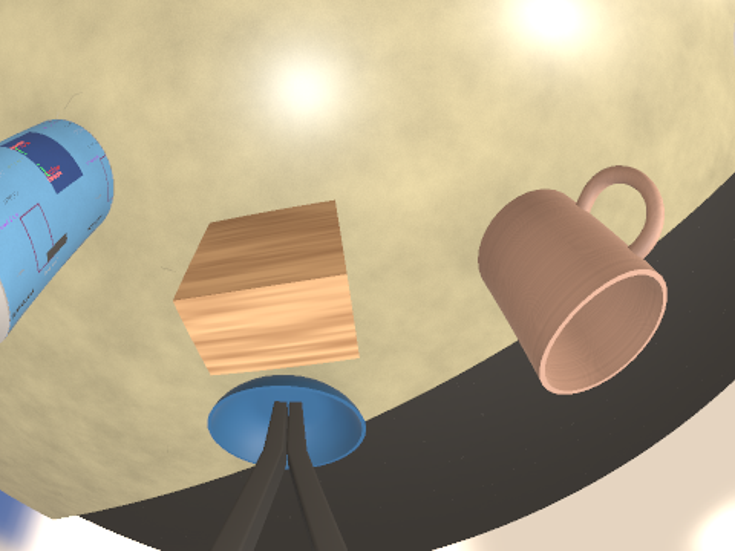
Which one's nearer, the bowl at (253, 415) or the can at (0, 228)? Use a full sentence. Of the bowl at (253, 415) and the can at (0, 228), nearest the camera position is the can.
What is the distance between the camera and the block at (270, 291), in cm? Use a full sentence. Measured from the camera, the block at (270, 291) is 14.1 cm away.
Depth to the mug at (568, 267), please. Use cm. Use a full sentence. The camera sees the mug at (568, 267) at a depth of 15.9 cm.
